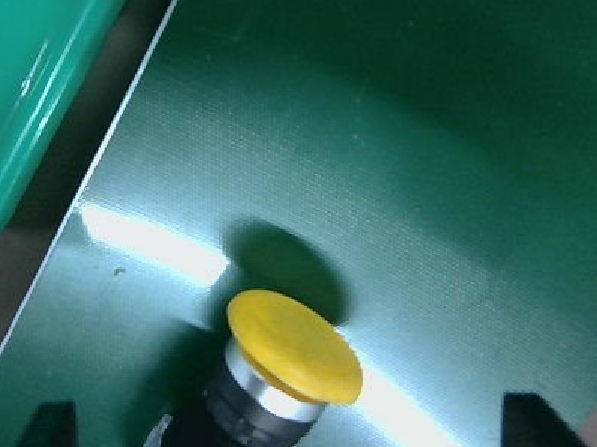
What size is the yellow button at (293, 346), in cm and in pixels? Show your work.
True size: about 3.8 cm
Opposite edges: (240, 293), (349, 403)
Apparent size = sqrt((349 - 240)^2 + (403 - 293)^2) = 155 px
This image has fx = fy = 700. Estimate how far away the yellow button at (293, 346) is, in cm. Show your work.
Depth = focal length * true size / apparent size = 700 * 3.8 / 155 = 17.2 cm
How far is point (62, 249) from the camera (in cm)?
18.9
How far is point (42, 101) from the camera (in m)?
0.223
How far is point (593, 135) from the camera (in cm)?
17.1
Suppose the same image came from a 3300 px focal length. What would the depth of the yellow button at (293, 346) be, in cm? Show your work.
Depth = focal length * true size / apparent size = 3300 * 3.8 / 155 = 80.9 cm
